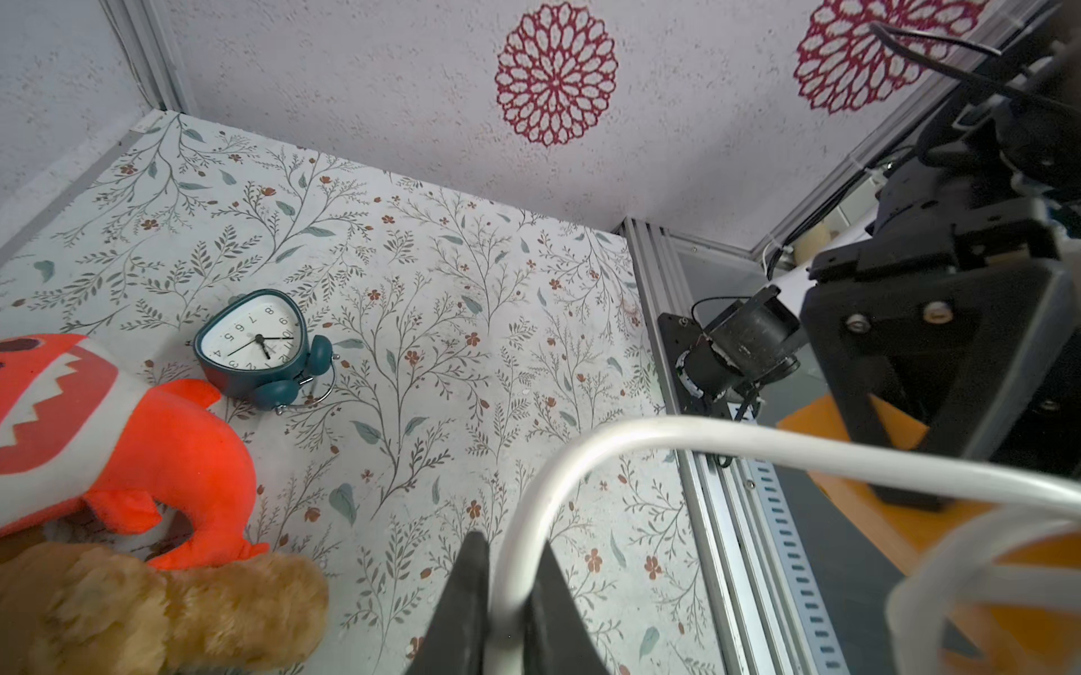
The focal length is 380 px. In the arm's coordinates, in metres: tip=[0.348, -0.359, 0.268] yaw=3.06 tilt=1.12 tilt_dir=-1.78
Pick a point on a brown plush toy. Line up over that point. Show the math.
Brown plush toy: at (95, 615)
Going straight down, the gripper lands at: (515, 547)
Error right in the image ≈ -0.163 m
Error up in the image ≈ -0.010 m
Image right, in the arm's axes = (cos(yaw), sin(yaw)) = (cos(3.06), sin(3.06)) = (-0.997, 0.082)
Image up, in the arm's axes = (-sin(yaw), cos(yaw)) = (-0.082, -0.997)
Move = error right * image right + error up * image up = -0.163 * (-0.997, 0.082) + (-0.010) * (-0.082, -0.997) = (0.163, -0.003) m
Target = tip + move = (0.348, -0.359) + (0.163, -0.003) = (0.511, -0.362) m
Distance to move = sqrt(0.163^2 + (-0.003)^2) = 0.163 m
Lined up to begin with (within 0.02 m)? 0.163 >= 0.02, so no
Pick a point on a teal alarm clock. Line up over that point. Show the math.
Teal alarm clock: at (257, 357)
Going straight down, the gripper lands at: (515, 547)
Error right in the image ≈ -0.167 m
Error up in the image ≈ 0.158 m
Image right, in the arm's axes = (cos(yaw), sin(yaw)) = (cos(3.06), sin(3.06)) = (-0.997, 0.082)
Image up, in the arm's axes = (-sin(yaw), cos(yaw)) = (-0.082, -0.997)
Move = error right * image right + error up * image up = -0.167 * (-0.997, 0.082) + 0.158 * (-0.082, -0.997) = (0.154, -0.171) m
Target = tip + move = (0.348, -0.359) + (0.154, -0.171) = (0.502, -0.530) m
Distance to move = sqrt(0.154^2 + (-0.171)^2) = 0.230 m
Lined up to begin with (within 0.02 m)? 0.230 >= 0.02, so no
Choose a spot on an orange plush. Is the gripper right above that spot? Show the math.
Orange plush: at (110, 444)
Going straight down, the gripper lands at: (515, 547)
Error right in the image ≈ -0.211 m
Error up in the image ≈ 0.071 m
Image right, in the arm's axes = (cos(yaw), sin(yaw)) = (cos(3.06), sin(3.06)) = (-0.997, 0.082)
Image up, in the arm's axes = (-sin(yaw), cos(yaw)) = (-0.082, -0.997)
Move = error right * image right + error up * image up = -0.211 * (-0.997, 0.082) + 0.071 * (-0.082, -0.997) = (0.205, -0.088) m
Target = tip + move = (0.348, -0.359) + (0.205, -0.088) = (0.553, -0.447) m
Distance to move = sqrt(0.205^2 + (-0.088)^2) = 0.223 m
Lined up (within 0.02 m)? 0.223 >= 0.02, so no
